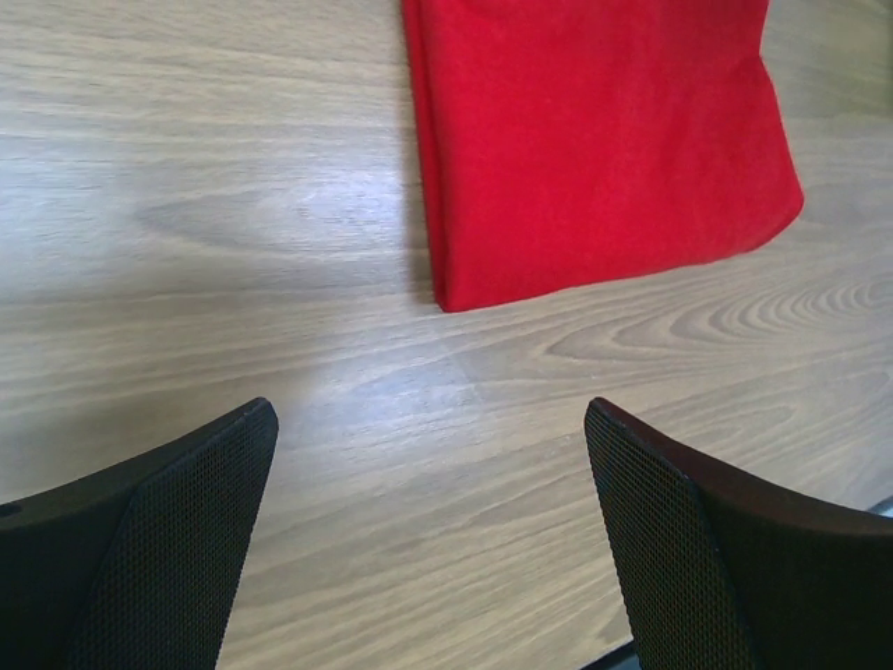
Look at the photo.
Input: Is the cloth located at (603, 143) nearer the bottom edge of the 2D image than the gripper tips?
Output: No
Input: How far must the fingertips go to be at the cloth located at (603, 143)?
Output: Around 15.3 cm
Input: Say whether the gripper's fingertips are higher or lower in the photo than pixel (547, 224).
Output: Lower
